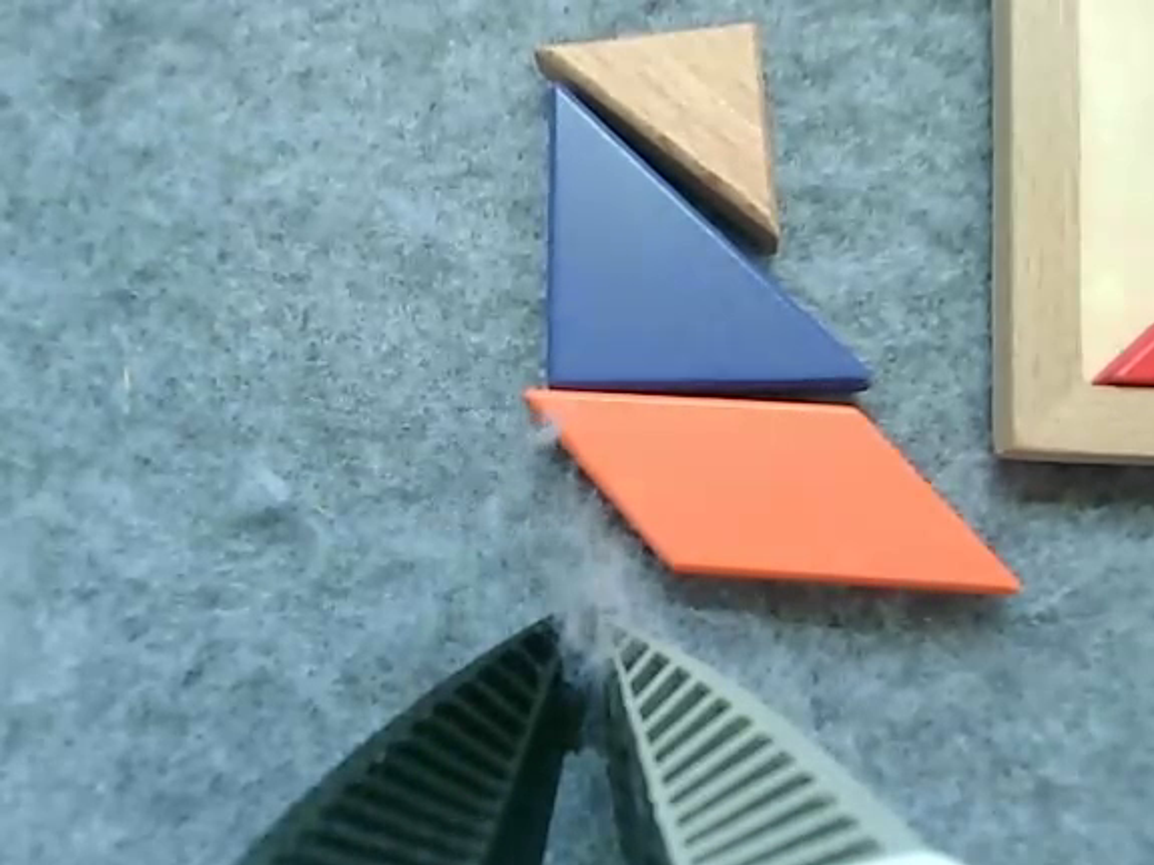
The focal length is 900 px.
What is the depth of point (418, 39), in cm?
14.6
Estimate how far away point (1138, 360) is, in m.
0.126
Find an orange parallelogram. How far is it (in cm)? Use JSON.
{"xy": [773, 492], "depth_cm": 12.5}
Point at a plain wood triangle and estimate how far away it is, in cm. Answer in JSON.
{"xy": [683, 103], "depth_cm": 13.3}
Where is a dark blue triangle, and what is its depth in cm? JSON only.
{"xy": [643, 281], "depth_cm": 13.1}
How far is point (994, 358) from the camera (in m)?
0.132
